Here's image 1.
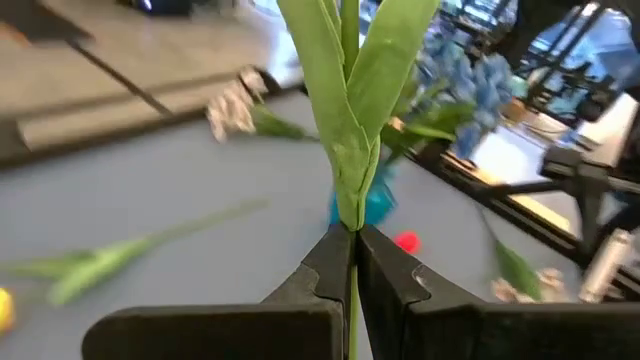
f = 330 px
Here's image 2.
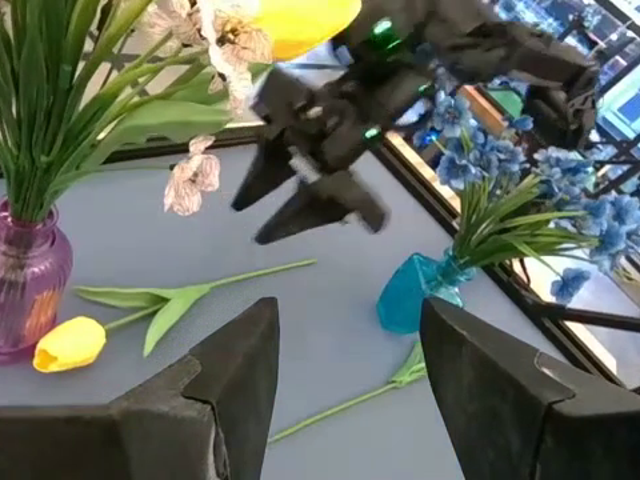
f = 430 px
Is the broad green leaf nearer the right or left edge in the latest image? Left
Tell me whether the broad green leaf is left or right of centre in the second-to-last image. Right
